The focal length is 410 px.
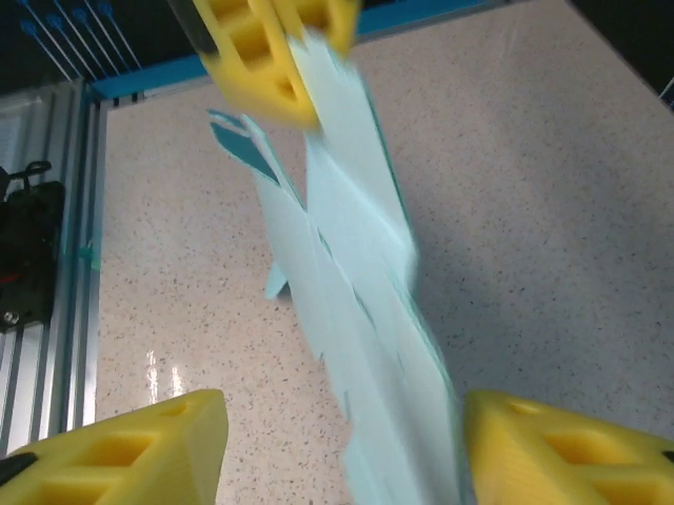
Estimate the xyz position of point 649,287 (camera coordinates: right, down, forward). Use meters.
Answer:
(0.299, 0.030, 0.392)

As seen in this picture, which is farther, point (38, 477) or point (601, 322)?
point (601, 322)

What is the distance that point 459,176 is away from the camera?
1.569 feet

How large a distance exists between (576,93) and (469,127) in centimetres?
14.8

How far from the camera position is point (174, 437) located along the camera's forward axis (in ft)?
0.225

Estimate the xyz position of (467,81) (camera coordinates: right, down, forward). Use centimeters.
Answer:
(17.2, -23.5, 55.0)

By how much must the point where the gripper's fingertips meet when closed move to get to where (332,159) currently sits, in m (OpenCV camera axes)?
(-0.003, -0.066, 0.041)

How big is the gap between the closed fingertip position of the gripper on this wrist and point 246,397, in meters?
0.320

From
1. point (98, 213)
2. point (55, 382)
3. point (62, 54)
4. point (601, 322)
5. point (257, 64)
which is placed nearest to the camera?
point (257, 64)

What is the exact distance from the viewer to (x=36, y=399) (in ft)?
1.329

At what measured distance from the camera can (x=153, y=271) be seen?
461mm

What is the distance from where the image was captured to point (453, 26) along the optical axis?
23.93 inches

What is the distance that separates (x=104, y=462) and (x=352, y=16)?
0.129m

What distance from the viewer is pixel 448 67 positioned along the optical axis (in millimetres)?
566

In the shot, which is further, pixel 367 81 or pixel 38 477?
pixel 367 81

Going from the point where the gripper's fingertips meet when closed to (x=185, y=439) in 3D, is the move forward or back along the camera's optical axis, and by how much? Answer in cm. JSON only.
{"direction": "back", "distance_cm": 2.1}

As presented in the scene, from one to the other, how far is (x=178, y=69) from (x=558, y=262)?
2.002 ft

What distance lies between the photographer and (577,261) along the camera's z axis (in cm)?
41.3

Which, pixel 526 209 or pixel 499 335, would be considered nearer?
pixel 499 335

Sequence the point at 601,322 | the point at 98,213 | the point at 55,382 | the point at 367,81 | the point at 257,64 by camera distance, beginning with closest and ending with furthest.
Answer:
the point at 257,64 < the point at 601,322 < the point at 55,382 < the point at 98,213 < the point at 367,81

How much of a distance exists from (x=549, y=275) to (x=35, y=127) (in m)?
0.714

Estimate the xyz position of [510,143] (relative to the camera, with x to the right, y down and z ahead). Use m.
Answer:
(0.206, -0.136, 0.493)

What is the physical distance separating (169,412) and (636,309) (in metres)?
0.437

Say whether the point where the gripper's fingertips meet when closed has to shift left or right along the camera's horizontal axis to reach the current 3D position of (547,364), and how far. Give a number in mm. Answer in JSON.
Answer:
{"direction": "right", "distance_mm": 187}

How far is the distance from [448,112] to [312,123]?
0.448m

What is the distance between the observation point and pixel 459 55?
22.69 inches

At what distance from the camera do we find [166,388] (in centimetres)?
39.7
